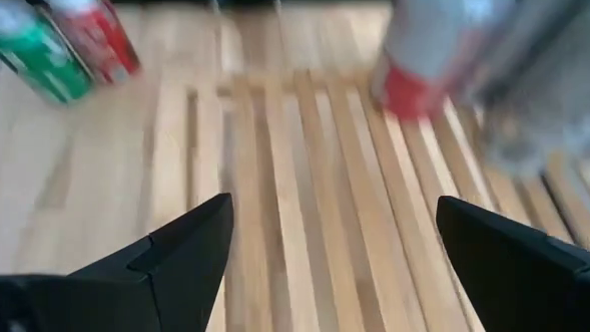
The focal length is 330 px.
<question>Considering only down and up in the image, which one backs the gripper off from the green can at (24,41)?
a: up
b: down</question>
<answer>b</answer>
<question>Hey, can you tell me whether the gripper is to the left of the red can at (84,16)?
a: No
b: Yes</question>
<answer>a</answer>
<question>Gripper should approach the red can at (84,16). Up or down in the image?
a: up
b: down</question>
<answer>a</answer>
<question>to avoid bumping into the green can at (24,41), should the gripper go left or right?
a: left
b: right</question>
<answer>b</answer>
